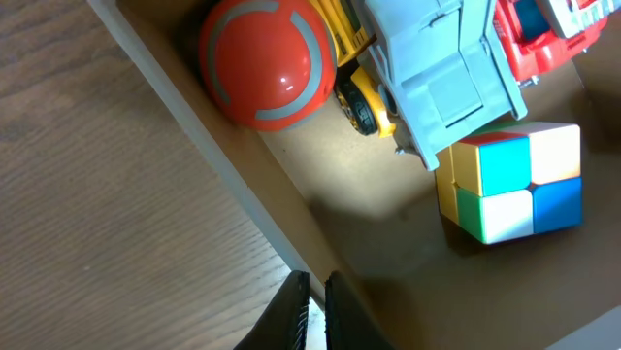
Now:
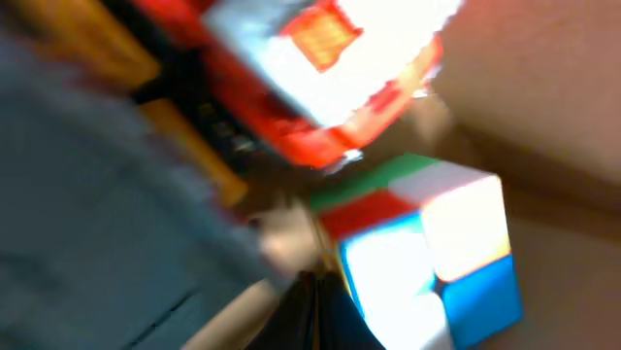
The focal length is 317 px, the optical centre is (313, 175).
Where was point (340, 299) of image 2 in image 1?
on the gripper
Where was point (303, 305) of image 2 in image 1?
on the gripper
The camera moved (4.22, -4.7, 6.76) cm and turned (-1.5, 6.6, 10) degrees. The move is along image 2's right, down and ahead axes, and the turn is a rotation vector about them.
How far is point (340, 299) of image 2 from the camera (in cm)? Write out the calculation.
Match in image 1: it moves with the camera, so can't triangulate
Depth by eye: about 7.2 cm
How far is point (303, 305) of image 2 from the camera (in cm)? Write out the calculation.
Match in image 1: it moves with the camera, so can't triangulate
Depth by eye: about 7.3 cm
